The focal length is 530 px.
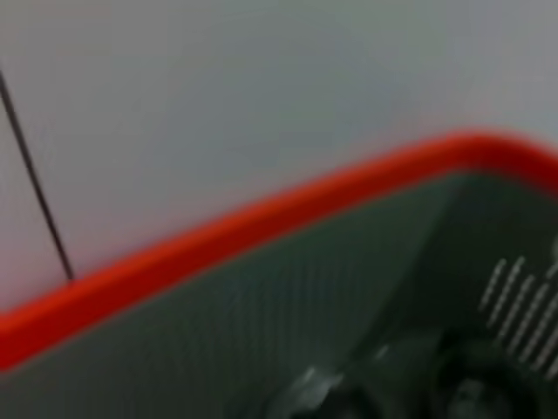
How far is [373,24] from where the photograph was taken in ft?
0.831

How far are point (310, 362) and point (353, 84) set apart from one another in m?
0.214

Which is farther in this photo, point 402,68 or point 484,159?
point 484,159

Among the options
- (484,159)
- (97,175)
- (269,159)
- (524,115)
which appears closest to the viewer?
(97,175)

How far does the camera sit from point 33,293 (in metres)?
0.239

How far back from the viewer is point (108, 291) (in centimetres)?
24.0

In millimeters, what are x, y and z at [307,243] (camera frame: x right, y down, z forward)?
(19, 18, 305)

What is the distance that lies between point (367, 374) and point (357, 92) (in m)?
0.231

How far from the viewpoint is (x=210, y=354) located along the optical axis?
314 millimetres

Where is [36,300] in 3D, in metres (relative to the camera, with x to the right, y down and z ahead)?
(-0.103, 0.038, 0.233)

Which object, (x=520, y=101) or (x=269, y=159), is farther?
(x=520, y=101)

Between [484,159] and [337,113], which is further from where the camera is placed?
[484,159]

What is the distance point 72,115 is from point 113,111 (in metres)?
0.015

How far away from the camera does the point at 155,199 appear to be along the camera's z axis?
0.797 feet

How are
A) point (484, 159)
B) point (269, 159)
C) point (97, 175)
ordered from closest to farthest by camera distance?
point (97, 175), point (269, 159), point (484, 159)

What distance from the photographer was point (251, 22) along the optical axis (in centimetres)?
21.5

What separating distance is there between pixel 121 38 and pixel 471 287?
0.996 ft

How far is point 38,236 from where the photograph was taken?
22.4 centimetres

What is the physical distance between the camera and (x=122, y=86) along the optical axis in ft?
0.665

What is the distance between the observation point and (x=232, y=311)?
0.301m

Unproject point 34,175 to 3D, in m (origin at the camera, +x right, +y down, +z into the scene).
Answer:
(-0.093, -0.014, 0.208)

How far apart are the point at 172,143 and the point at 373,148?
12.9cm

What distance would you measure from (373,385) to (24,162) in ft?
0.985
